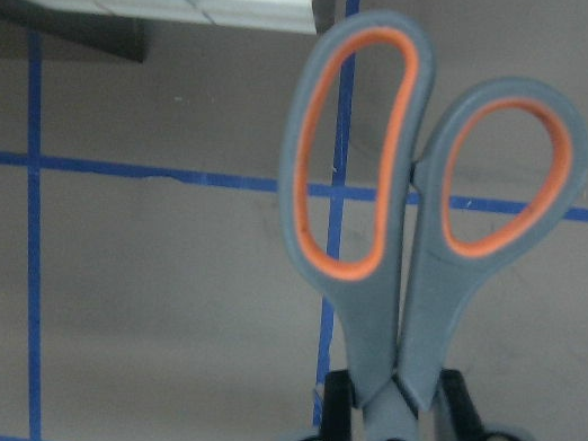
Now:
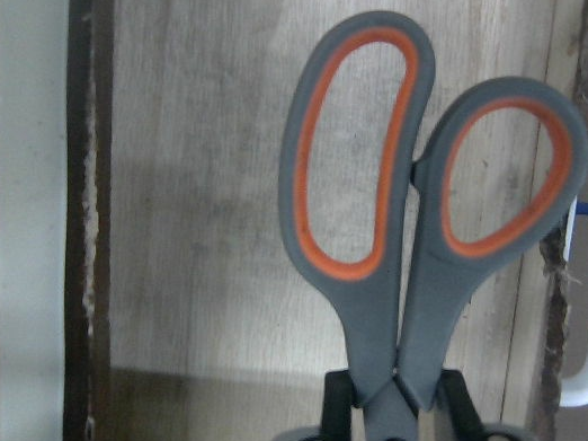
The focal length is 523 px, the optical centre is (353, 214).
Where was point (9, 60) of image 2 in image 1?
out of view
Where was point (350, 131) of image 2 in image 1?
out of view
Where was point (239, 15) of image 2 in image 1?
out of view
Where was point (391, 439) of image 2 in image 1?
moved
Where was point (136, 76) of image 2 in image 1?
out of view
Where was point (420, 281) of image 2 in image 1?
moved
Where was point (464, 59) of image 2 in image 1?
out of view
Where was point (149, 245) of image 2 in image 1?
out of view
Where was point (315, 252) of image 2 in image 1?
moved
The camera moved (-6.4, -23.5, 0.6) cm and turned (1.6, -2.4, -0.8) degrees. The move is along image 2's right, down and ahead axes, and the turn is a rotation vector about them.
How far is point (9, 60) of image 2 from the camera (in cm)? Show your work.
Same point in image 1: out of view, so can't triangulate
Depth by eye: about 14.2 cm
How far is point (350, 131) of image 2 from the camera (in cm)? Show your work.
Same point in image 1: out of view, so can't triangulate
Depth by eye: about 24.4 cm
